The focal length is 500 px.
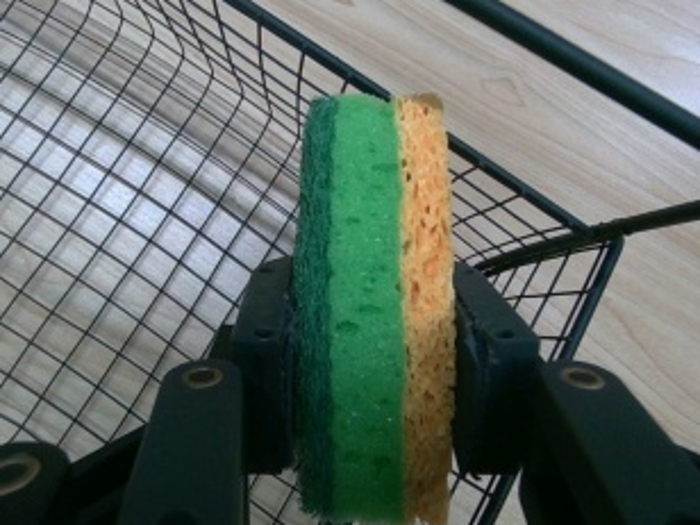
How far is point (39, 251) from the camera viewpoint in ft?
0.548

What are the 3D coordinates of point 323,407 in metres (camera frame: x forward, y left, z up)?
(0.078, 0.004, -0.023)

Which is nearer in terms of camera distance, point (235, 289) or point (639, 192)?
point (235, 289)

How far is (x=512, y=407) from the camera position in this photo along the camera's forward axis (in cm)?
7.6

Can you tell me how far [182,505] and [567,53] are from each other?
7.7 centimetres

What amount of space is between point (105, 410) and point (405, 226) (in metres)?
0.135

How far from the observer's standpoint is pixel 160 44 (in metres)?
0.187

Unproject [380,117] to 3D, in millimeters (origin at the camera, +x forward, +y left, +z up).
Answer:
(86, -5, 25)

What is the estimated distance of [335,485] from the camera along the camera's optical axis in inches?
3.07

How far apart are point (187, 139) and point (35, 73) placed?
62mm

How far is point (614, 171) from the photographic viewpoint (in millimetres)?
215

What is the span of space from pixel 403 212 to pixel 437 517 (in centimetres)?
5.0

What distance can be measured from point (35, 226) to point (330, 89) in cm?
12.2

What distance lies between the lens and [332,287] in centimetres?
7.9

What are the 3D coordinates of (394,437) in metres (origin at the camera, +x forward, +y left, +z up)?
(0.079, -0.007, -0.028)

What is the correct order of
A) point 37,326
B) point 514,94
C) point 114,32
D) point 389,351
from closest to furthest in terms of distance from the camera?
point 389,351 → point 37,326 → point 114,32 → point 514,94

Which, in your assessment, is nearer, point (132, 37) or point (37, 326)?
point (37, 326)

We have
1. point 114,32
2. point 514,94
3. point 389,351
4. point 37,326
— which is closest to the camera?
point 389,351

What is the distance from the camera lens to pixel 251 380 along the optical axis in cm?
7.5

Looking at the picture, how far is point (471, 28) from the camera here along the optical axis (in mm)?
215

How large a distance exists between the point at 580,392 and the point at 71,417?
15.8 centimetres

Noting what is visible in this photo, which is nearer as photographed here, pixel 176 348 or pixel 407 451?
pixel 407 451

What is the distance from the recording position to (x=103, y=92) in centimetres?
18.0
